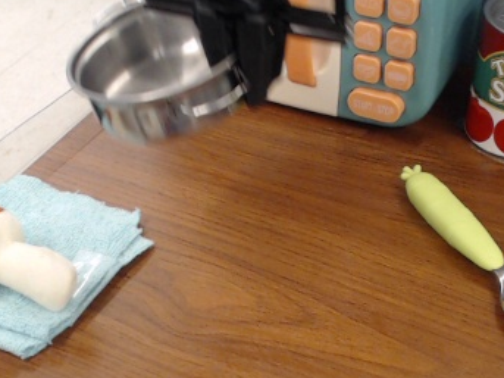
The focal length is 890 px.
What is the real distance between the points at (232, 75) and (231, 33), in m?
0.02
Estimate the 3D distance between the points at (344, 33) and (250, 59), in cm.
4.6
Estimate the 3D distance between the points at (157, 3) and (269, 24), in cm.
6.1
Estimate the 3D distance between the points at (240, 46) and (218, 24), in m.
0.03
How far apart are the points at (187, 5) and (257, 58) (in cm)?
4.2
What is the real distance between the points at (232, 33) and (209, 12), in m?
0.02
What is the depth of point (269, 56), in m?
0.41
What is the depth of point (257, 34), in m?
0.40
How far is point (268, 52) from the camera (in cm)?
40.8
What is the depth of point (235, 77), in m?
0.44
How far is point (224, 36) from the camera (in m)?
0.41
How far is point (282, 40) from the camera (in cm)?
41.6
